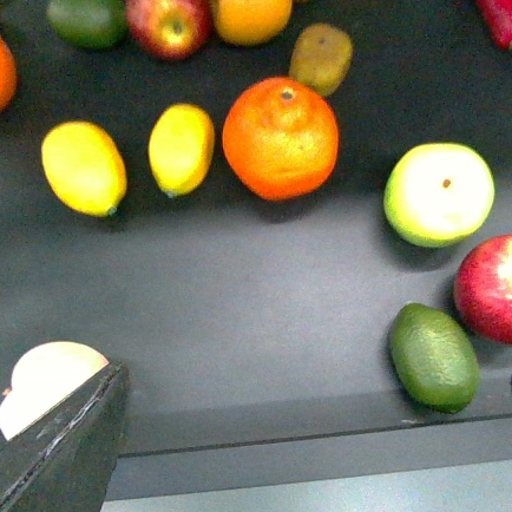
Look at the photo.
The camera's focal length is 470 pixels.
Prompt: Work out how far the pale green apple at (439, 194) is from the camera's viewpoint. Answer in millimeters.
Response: 362 millimeters

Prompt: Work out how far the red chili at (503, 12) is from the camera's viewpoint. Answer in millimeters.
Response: 470 millimeters

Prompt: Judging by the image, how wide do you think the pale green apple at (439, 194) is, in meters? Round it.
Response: 0.09 meters

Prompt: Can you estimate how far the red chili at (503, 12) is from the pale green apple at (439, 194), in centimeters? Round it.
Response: 25 centimeters

